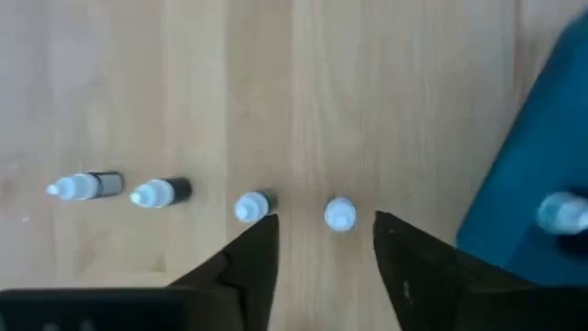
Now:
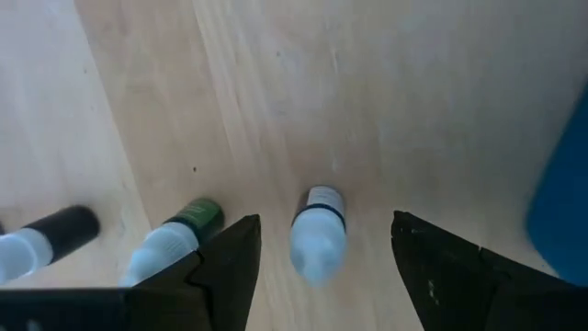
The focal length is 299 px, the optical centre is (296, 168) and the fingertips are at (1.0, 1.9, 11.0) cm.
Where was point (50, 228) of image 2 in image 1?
[172, 182]
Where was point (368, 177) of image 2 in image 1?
[370, 192]
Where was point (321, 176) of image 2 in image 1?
[342, 187]
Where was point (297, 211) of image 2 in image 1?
[325, 204]
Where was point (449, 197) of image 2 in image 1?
[415, 210]
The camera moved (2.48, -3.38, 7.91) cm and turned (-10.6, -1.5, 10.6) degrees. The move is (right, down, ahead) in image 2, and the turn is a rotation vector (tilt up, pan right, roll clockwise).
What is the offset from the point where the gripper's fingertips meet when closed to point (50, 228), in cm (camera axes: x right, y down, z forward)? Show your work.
Match in image 1: (172, 182)
Lens distortion: small
Without the rotation = (172, 182) rotated by (10.6, 1.5, -10.6) degrees = (180, 149)
Shift in x = 180 - 50 = 130 px
Pixels from centre = 180 - 296 = -116 px
Depth = (focal length * move right - pixels from centre * move ahead) / shift = (299 * 2.48 - (-116) * 7.91) / 130 = (741.52 - (-917.56)) / 130 = 1659.08 / 130 = 12.8 cm
Right of the camera: about -10.7 cm
Down from the camera: about 2.6 cm
Offset = (right, down, depth) - fingertips = (-10.7, 2.6, 12.8) - (1.0, 1.9, 11.0) = (-11.7, 0.7, 1.8) cm
If I closed now, would that point be between the fingertips? no
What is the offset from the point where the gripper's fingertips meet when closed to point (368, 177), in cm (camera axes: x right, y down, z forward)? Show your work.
Match in image 1: (370, 192)
Lens distortion: small
Without the rotation = (370, 192) rotated by (10.6, 1.5, -10.6) degrees = (377, 122)
Shift in y = 122 - 177 = -55 px
Pixels from centre = 122 - 168 = -46 px
Depth = (focal length * move down - pixels from centre * move ahead) / shift = (299 * (-3.38) - (-46) * 7.91) / (-55) = (-1010.62 - (-363.86)) / (-55) = -646.76 / (-55) = 11.8 cm
Right of the camera = (x - centre x) * depth / focal length = (368 - 296) * 11.8 / 299 = 2.8 cm
Down from the camera = (y - centre y) * depth / focal length = (177 - 168) * 11.8 / 299 = 0.4 cm
Offset = (right, down, depth) - fingertips = (2.8, 0.4, 11.8) - (1.0, 1.9, 11.0) = (1.8, -1.5, 0.8) cm
If I closed now, would that point be between the fingertips? maybe
